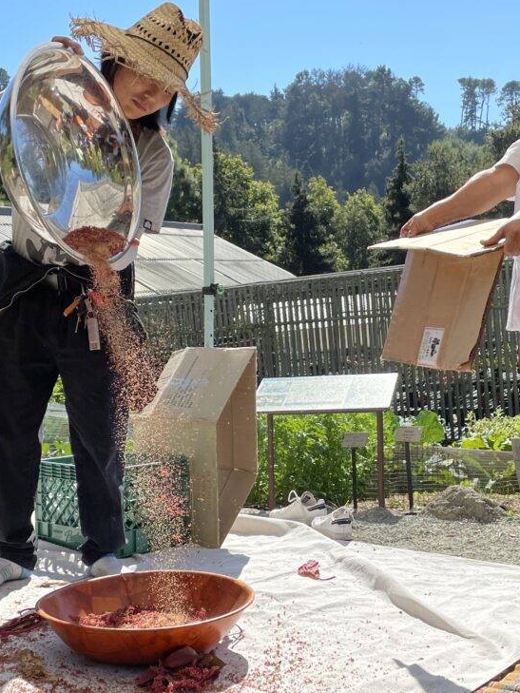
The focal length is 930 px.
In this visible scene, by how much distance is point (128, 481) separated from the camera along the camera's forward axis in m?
3.54

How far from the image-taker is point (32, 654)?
2.28 metres

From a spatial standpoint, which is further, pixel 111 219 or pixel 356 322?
pixel 356 322

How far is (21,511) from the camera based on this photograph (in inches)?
119

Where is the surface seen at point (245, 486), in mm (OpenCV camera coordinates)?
(-56, 551, 3660)

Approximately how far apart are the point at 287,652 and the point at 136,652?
0.41 meters

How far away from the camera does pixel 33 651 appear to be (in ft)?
7.81

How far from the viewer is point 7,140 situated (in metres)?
2.31

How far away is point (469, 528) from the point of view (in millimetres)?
3864

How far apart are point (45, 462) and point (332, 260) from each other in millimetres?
38274

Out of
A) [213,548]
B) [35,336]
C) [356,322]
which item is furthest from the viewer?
[356,322]

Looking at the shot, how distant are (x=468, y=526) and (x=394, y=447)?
127 centimetres

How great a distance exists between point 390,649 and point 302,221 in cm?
3824

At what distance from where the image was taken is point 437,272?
103 inches

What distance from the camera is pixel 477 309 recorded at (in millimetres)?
2479

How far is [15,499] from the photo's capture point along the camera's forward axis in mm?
2988

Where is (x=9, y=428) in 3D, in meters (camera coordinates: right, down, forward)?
(-0.79, 0.26, 2.95)

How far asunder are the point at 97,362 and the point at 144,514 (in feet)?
2.71

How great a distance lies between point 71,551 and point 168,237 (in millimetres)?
13695

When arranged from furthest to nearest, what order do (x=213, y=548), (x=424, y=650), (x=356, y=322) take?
(x=356, y=322), (x=213, y=548), (x=424, y=650)

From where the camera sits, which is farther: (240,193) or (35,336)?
(240,193)

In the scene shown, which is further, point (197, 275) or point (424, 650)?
point (197, 275)

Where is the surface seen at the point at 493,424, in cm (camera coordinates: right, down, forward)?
(150, 50, 590)
